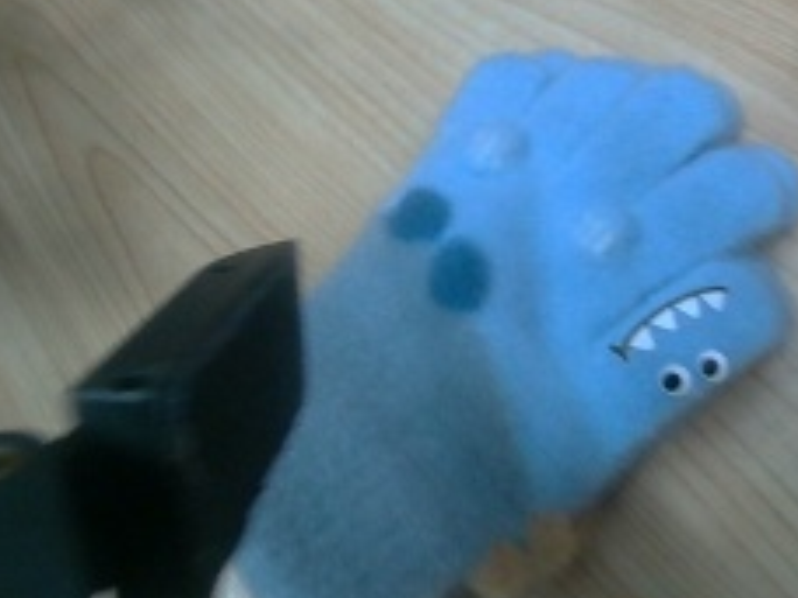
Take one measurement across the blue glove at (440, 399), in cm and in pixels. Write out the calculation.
Real size ≈ 14.3 cm
Edge pixels: (253, 596), (731, 94)
Size in pixels = √((731 − 253)² + (596 − 94)²) = 693 px
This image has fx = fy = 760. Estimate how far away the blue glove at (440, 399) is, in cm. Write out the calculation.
Depth = focal length × real size ÷ size in pixels = 760 × 14.3 ÷ 693 = 15.7 cm
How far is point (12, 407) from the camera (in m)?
0.173
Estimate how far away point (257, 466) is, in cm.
8.0
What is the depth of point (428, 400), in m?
0.144
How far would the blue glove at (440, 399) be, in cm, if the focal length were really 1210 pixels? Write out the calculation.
Depth = focal length × real size ÷ size in pixels = 1210 × 14.3 ÷ 693 = 25.0 cm
